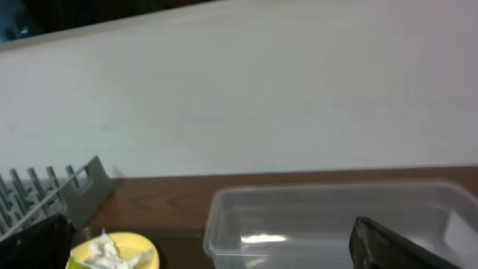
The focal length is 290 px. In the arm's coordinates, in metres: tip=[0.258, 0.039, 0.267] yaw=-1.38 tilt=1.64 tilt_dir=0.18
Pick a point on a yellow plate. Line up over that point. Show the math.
Yellow plate: pixel (132, 243)
Where the gripper would land: below the image
Error right in the image ≈ -0.182 m
Error up in the image ≈ 0.309 m
Image right, in the arm's axes = (cos(yaw), sin(yaw)) = (cos(-1.38), sin(-1.38)) = (0.190, -0.982)
Image up, in the arm's axes = (-sin(yaw), cos(yaw)) = (0.982, 0.190)
Move = error right × image right + error up × image up = -0.182 × (0.190, -0.982) + 0.309 × (0.982, 0.190) = (0.269, 0.237) m
New position = tip + move = (0.258, 0.039) + (0.269, 0.237) = (0.527, 0.276) m
Length of the move = √(0.269² + 0.237²) = 0.359 m
Lined up before the move (within 0.02 m)? 0.359 ≥ 0.02, so no
